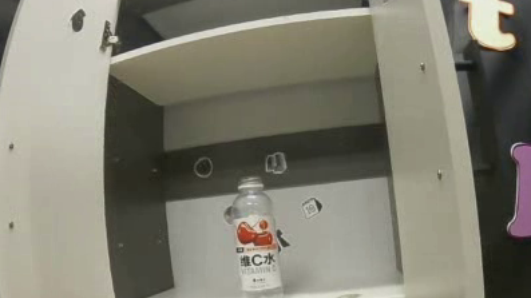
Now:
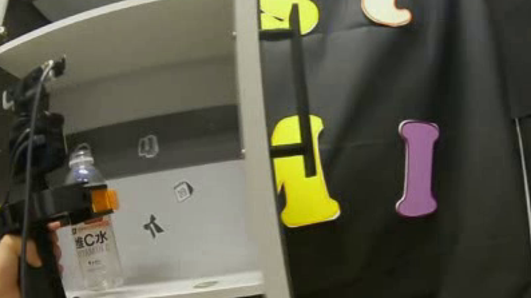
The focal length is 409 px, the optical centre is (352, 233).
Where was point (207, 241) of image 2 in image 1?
[339, 256]
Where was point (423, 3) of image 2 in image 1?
[524, 27]
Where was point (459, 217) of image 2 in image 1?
out of view
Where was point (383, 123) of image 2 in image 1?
[495, 146]
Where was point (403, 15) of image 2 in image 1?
[508, 39]
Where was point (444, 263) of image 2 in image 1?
out of view
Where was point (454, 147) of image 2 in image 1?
out of view
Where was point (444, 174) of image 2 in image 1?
out of view
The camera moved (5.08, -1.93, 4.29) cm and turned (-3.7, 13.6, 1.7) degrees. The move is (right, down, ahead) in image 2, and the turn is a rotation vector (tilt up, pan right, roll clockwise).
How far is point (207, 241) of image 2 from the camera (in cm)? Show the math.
In image 1: (339, 256)
Lens distortion: too large to triangulate
Depth by eye: about 79.7 cm
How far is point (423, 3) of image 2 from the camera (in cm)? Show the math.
In image 1: (524, 27)
Lens distortion: too large to triangulate
Depth by eye: about 106.6 cm
